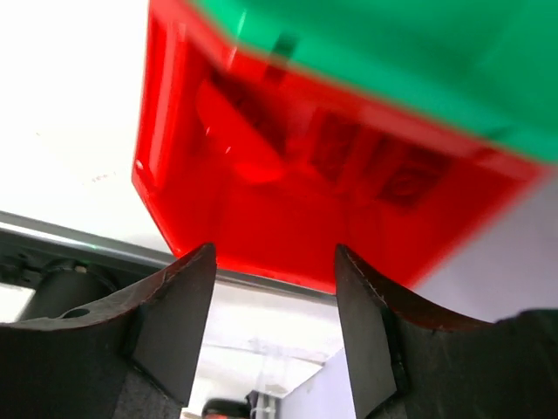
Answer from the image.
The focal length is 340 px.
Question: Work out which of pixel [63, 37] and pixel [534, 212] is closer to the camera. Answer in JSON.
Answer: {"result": "pixel [63, 37]"}

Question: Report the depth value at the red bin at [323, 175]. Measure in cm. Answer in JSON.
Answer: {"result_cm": 21.9}

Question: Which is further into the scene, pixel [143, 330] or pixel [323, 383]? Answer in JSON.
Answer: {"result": "pixel [323, 383]"}

